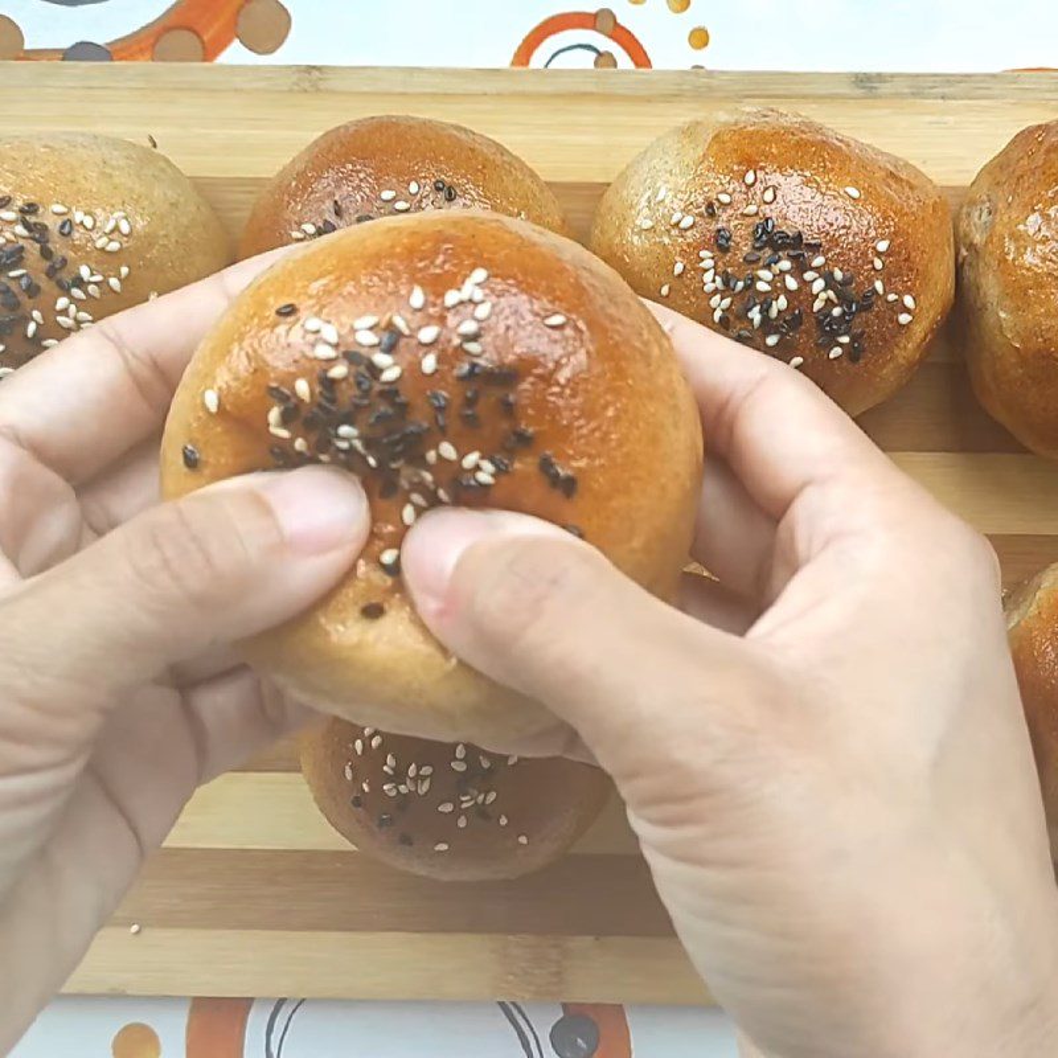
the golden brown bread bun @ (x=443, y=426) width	8.6 cm
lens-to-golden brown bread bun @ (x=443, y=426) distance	27.4 cm
